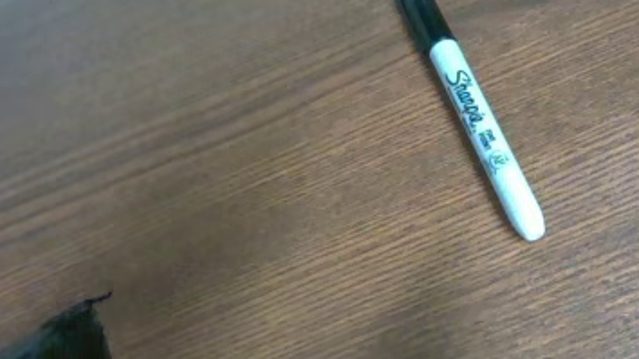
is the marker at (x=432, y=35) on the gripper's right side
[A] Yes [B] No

A

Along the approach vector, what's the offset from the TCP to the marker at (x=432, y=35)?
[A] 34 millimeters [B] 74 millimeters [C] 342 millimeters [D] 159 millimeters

D

